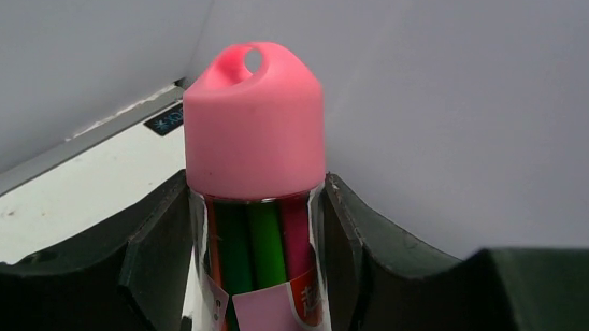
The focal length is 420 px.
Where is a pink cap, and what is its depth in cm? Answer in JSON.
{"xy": [254, 125], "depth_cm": 11.4}
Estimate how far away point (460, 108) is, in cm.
57.0
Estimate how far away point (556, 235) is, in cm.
58.3
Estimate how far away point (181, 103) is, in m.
0.642
